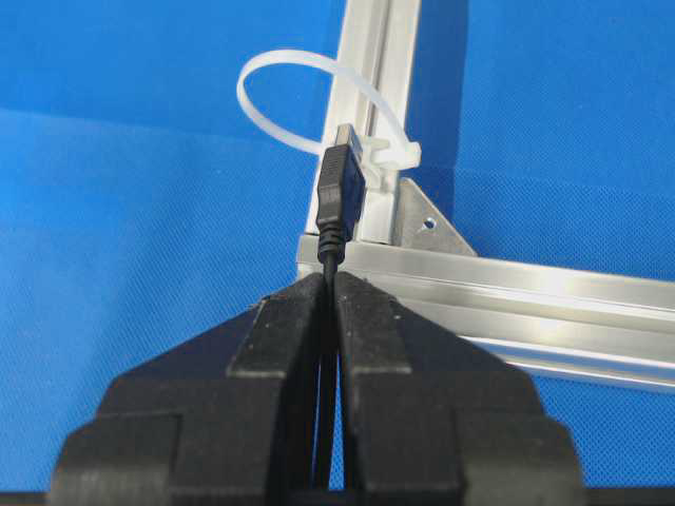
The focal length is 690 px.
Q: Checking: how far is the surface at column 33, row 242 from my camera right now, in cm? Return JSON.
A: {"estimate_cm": 26.7}
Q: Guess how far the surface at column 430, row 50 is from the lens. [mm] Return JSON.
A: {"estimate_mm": 307}
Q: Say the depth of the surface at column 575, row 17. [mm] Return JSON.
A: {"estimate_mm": 314}
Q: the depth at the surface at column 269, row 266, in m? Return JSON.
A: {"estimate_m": 0.262}
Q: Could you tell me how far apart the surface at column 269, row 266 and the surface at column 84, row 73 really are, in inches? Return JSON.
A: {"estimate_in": 5.0}
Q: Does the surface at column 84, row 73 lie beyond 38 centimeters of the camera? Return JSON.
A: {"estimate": false}
